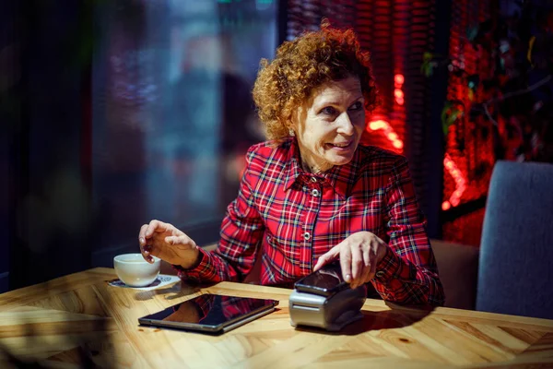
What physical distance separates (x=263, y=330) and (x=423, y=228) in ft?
2.07

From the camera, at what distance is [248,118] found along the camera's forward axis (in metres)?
4.32

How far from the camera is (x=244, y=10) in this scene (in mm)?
4449

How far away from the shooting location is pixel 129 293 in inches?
58.2

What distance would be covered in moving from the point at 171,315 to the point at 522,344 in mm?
658

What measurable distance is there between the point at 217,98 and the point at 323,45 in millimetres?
2718

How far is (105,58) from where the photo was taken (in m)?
3.34

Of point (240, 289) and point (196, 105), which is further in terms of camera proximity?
point (196, 105)

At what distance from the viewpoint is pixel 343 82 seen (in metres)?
1.68

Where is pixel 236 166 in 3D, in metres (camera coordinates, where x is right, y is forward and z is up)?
(-0.28, 4.37, 0.13)

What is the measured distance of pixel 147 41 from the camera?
3.81 m

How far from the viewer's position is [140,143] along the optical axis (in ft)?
12.4

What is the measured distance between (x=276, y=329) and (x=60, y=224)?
1219 millimetres

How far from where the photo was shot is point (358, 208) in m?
1.71

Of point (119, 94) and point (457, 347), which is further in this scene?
point (119, 94)

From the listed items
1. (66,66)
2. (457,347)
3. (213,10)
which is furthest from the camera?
(213,10)

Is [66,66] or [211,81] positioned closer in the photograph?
[66,66]

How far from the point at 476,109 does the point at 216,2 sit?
72.9 inches

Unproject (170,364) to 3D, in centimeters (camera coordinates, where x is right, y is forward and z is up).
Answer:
(-17, 101, -29)

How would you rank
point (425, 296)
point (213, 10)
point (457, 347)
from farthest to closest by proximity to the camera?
point (213, 10), point (425, 296), point (457, 347)

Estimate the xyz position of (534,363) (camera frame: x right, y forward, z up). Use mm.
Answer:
(428, 1041, -296)

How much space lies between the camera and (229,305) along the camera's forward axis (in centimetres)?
130

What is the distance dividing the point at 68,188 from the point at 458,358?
145 centimetres
